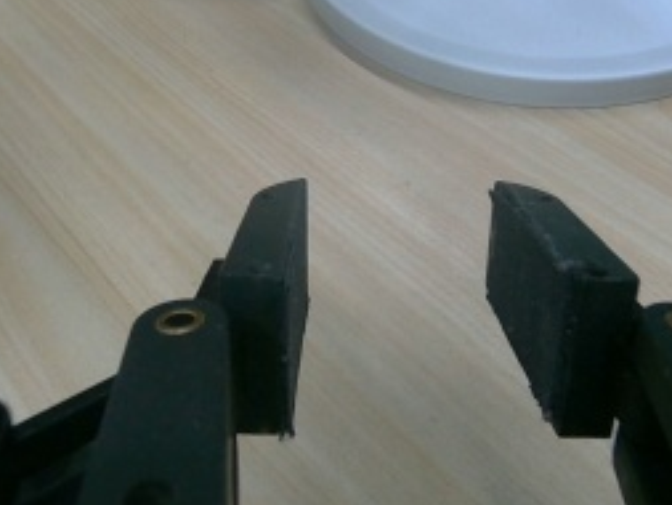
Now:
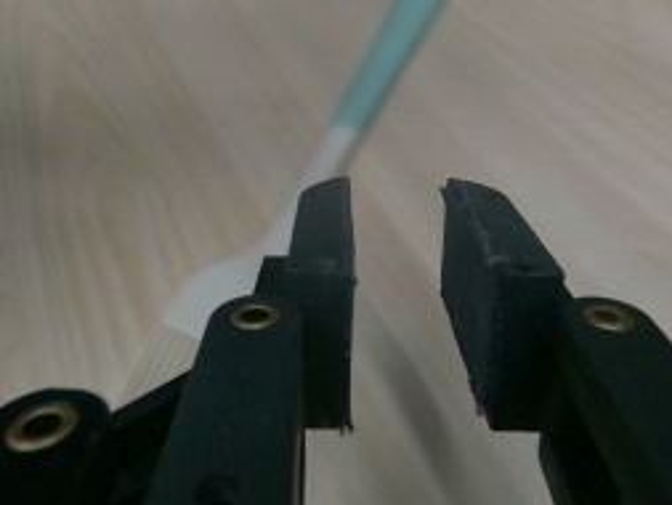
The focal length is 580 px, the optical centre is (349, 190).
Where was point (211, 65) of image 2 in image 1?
out of view
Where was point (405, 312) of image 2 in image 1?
[39, 20]
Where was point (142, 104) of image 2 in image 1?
out of view
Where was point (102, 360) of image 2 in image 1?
out of view
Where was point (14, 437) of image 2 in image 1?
on the gripper
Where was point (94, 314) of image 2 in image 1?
out of view
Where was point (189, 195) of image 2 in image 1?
out of view
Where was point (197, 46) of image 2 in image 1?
out of view
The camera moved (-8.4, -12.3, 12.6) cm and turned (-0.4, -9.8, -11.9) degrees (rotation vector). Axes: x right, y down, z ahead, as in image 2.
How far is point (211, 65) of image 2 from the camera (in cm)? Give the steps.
Match in image 1: out of view, so can't triangulate
Depth ≈ 19.3 cm
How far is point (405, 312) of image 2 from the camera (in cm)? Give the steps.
Match in image 1: (39, 20)
Lens distortion: small
Without the rotation = (39, 20) rotated by (0.4, 9.8, 11.9) degrees = (194, -20)
Disparity in y = -20 - 312 = -332 px
Pixels from centre = -20 - 190 = -210 px
Depth = (focal length × move down - pixels from centre × move ahead) / disparity = (580 × (-12.3) - (-210) × 12.6) / (-332) = (-7134 - (-2646)) / (-332) = -4488 / (-332) = 13.5 cm
